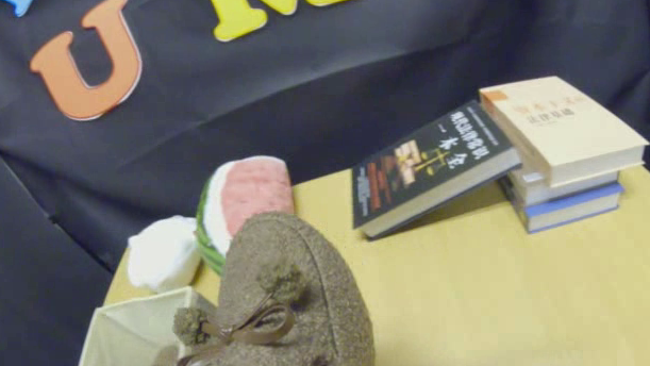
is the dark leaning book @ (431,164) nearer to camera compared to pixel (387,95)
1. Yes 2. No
1. Yes
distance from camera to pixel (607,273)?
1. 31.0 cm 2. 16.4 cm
1. 31.0 cm
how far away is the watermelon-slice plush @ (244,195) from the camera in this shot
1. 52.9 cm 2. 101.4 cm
1. 52.9 cm
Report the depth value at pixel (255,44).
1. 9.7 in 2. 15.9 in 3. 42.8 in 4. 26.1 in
4. 26.1 in
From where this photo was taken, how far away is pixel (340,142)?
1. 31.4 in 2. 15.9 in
1. 31.4 in
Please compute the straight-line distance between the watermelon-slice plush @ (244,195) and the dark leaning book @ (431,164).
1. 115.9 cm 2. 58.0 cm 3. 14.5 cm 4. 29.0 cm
4. 29.0 cm
